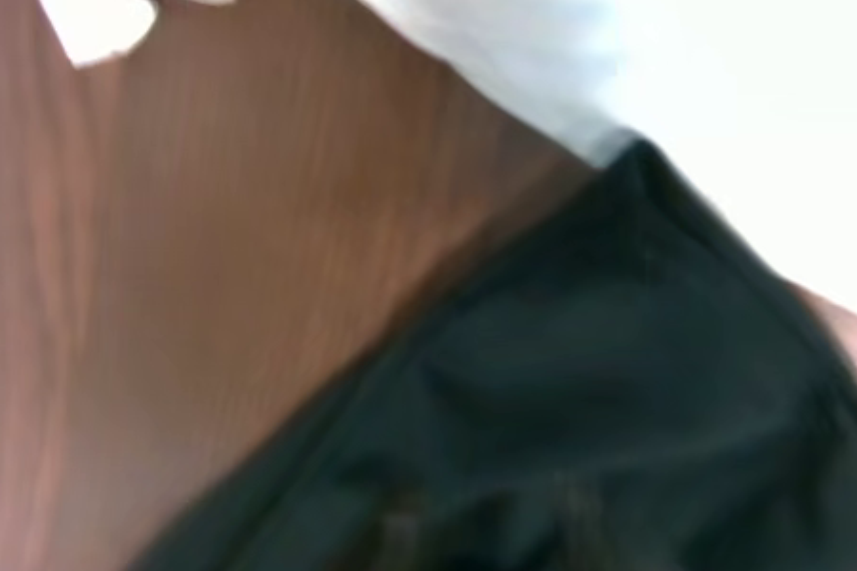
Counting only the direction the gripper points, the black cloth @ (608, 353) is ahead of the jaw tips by 0.08 m.
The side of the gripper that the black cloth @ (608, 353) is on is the right.
